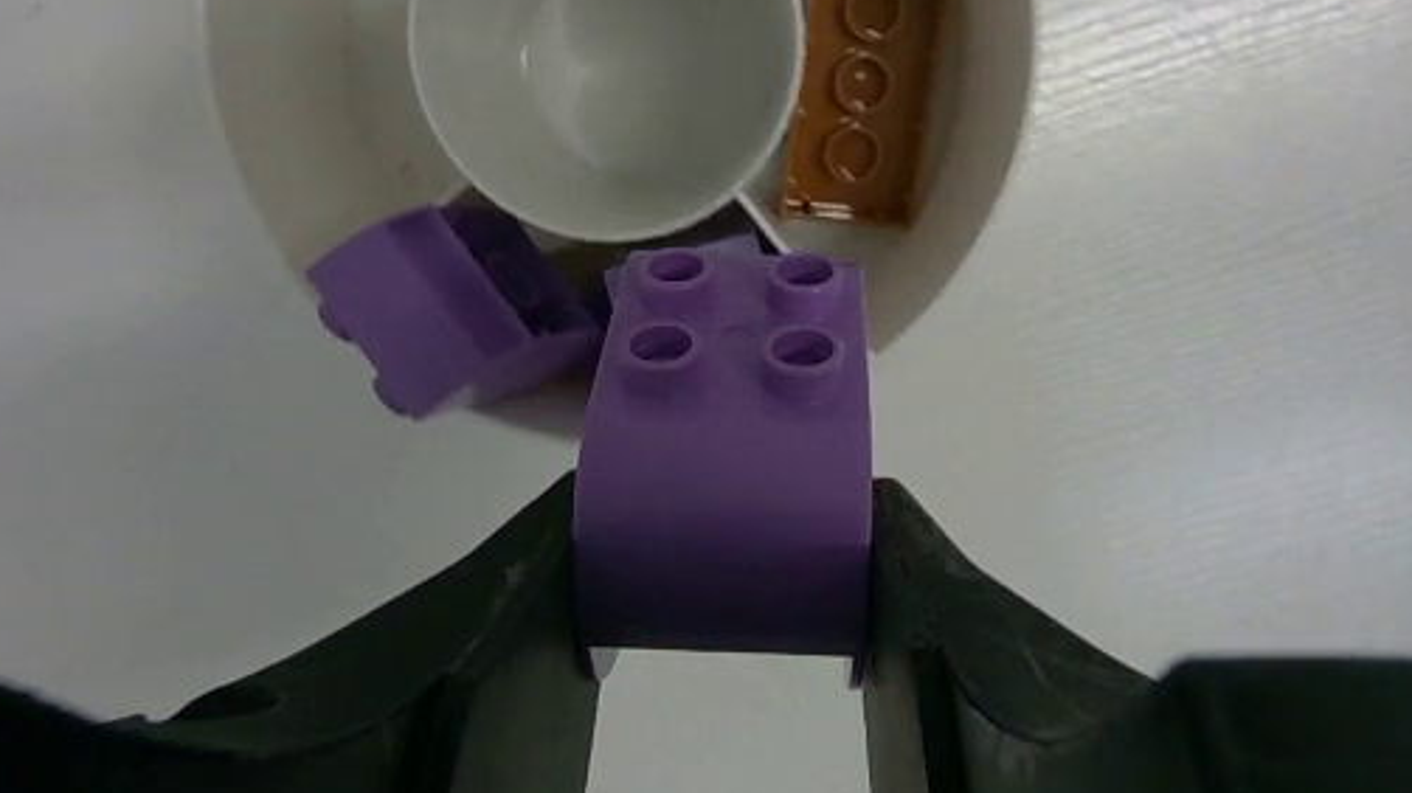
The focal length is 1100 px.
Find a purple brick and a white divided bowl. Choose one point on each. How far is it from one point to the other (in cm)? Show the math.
Purple brick: at (724, 465), depth ≈ 12.6 cm
White divided bowl: at (330, 99), depth ≈ 24.6 cm
Gap across the image ≈ 11.9 cm
Depth gap = 24.6 − 12.6 = 12.0 cm
Straight-line distance = √(gap across the image² + depth gap²) = √(11.9² + 12.0²) = 16.9 cm
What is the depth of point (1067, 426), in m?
0.308
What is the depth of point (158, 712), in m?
0.323
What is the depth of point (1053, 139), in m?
0.289
